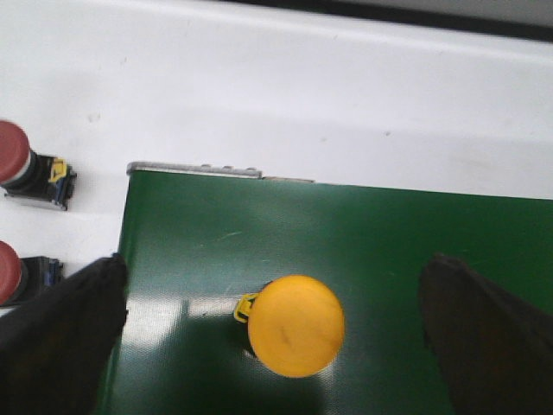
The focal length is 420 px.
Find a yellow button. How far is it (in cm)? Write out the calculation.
Location: (296, 324)
Endpoints: (248, 325), (344, 325)
Size in pixels = 344 - 248 = 96 px
Real size ≈ 3.5 cm
Depth = focal length × real size / size in pixels = 420 × 3.5 / 96 = 15.3 cm
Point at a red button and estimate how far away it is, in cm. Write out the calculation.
Location: (14, 142)
Endpoints: (15, 124), (15, 175)
Size in pixels = 175 - 124 = 51 px
Real size ≈ 2.8 cm
Depth = focal length × real size / size in pixels = 420 × 2.8 / 51 = 23.1 cm
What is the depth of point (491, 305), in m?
0.085
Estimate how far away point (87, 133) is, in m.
0.322
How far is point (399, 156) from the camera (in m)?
0.344
